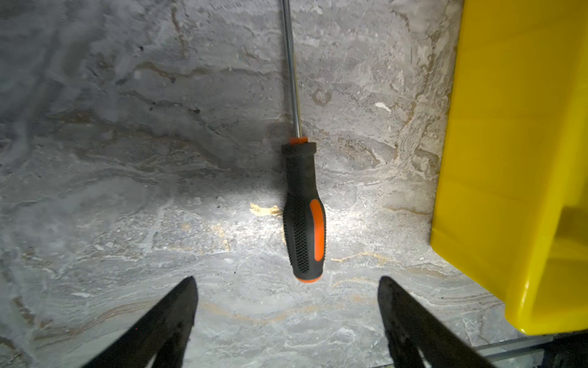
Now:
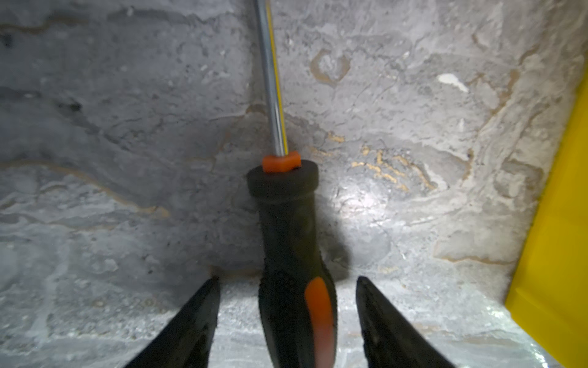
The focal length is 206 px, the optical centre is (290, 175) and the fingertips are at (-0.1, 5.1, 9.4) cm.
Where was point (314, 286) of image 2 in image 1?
[314, 202]
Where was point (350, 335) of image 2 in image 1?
[334, 261]
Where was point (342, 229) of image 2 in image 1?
[328, 185]
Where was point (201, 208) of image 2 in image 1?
[252, 168]
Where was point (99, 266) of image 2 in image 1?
[190, 201]
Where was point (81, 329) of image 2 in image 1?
[172, 244]
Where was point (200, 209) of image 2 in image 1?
[251, 169]
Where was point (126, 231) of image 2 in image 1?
[209, 180]
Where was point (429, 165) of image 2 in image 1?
[374, 150]
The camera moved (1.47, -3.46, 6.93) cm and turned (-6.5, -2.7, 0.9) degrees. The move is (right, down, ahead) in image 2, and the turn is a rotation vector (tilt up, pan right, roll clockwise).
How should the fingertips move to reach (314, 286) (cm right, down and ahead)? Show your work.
Match in image 1: (314, 202)
Lens distortion: small
Corrected for the turn = (314, 202) rotated by (6.5, 2.7, -0.9) degrees = (324, 178)
Disparity in y = 178 - 286 = -108 px
Pixels from centre = 178 - 175 = 3 px
Depth = (focal length * move down - pixels from centre * move ahead) / disparity = (206 * (-3.46) - 3 * 6.93) / (-108) = (-712.76 - 20.79) / (-108) = -733.55 / (-108) = 6.8 cm
Right of the camera: about 0.8 cm
Down from the camera: about 3.4 cm
Offset = (right, down, depth) - fingertips = (0.8, 3.4, 6.8) - (-0.1, 5.1, 9.4) = (0.9, -1.7, -2.6) cm
Would closing now pinch that exact spot? no
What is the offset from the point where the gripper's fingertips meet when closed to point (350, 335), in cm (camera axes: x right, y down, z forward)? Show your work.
Match in image 1: (334, 261)
Lens distortion: small
Corrected for the turn = (334, 261) rotated by (6.5, 2.7, -0.9) degrees = (343, 235)
Disparity in y = 235 - 335 = -100 px
Pixels from centre = 235 - 175 = 60 px
Depth = (focal length * move down - pixels from centre * move ahead) / disparity = (206 * (-3.46) - 60 * 6.93) / (-100) = (-712.76 - 415.8) / (-100) = -1128.56 / (-100) = 11.3 cm
Right of the camera: about 3.3 cm
Down from the camera: about 8.2 cm
Offset = (right, down, depth) - fingertips = (3.3, 8.2, 11.3) - (-0.1, 5.1, 9.4) = (3.4, 3.1, 1.9) cm
Would closing now pinch that exact spot? no
